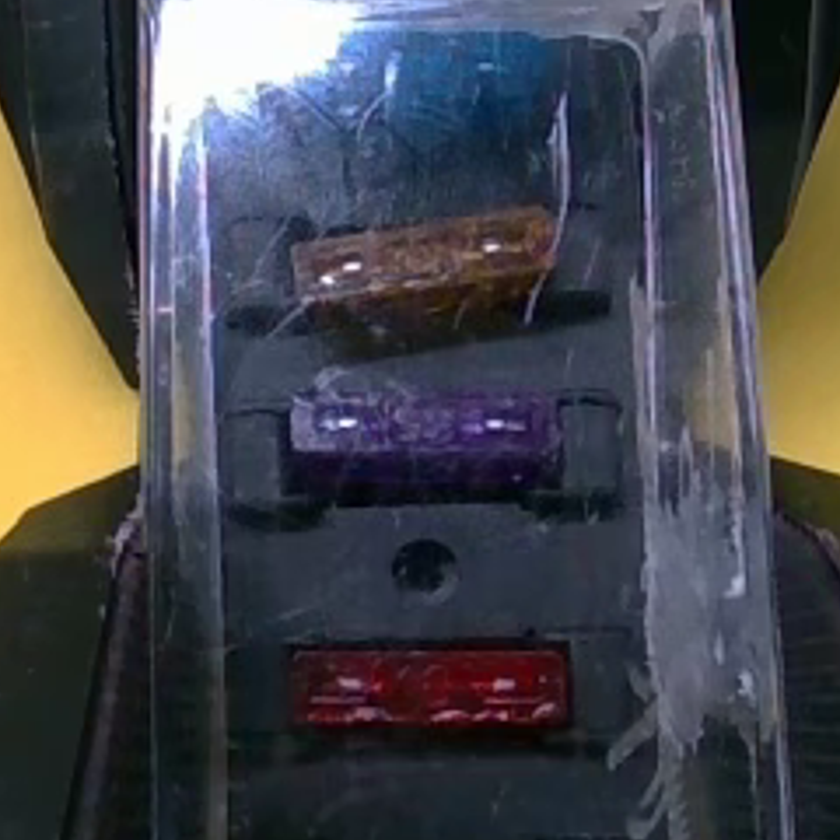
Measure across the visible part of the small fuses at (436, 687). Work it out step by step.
Actual size ≈ 1.7 cm
Opposite edges: (292, 687), (568, 687)
Apparent size = 568 - 292 = 276 px
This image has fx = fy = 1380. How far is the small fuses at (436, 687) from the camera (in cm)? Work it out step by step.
Distance from the camera = focal length · actual size / apparent size = 1380 · 1.7 / 276 = 8.5 cm
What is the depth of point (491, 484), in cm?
8.7
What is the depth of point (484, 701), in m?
0.08
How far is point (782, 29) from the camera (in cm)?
10.9
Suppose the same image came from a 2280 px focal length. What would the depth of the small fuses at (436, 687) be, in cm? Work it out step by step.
Distance from the camera = focal length · actual size / apparent size = 2280 · 1.7 / 276 = 14.0 cm
